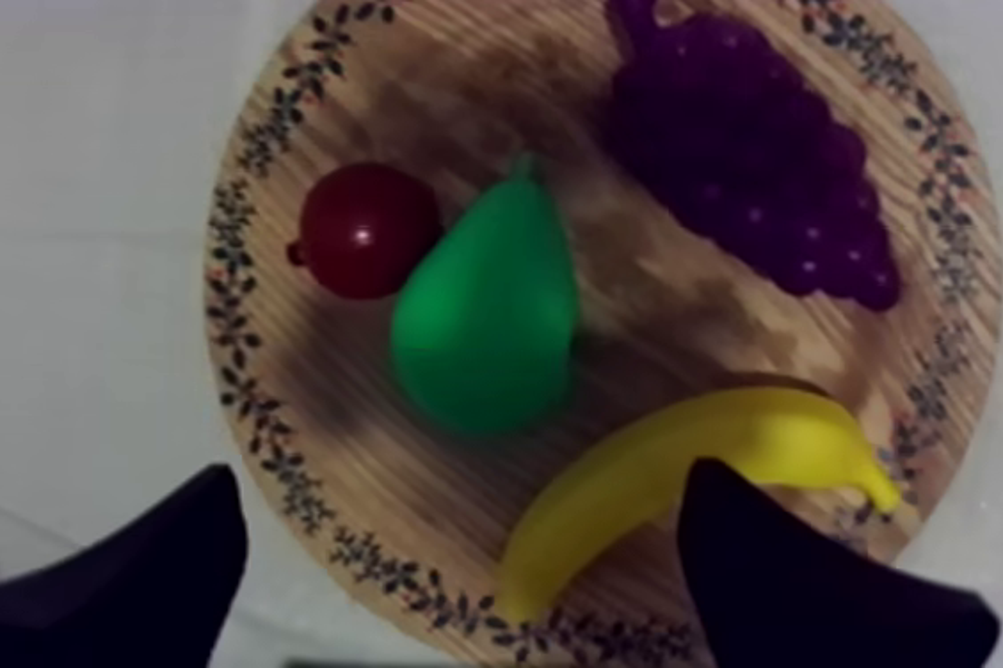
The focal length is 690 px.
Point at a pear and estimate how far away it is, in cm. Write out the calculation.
Position in the image: (488, 310)
Endpoints: (420, 410), (568, 246)
Size in pixels = sqrt((568 - 420)^2 + (410 - 246)^2) = 221 px
Real size: about 6.8 cm
Distance from the camera = focal length * real size / size in pixels = 690 * 6.8 / 221 = 21.2 cm
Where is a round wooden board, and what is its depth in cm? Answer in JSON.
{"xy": [422, 84], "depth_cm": 24.4}
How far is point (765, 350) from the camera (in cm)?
22.7
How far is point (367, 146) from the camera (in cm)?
25.1
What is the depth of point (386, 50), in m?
0.244
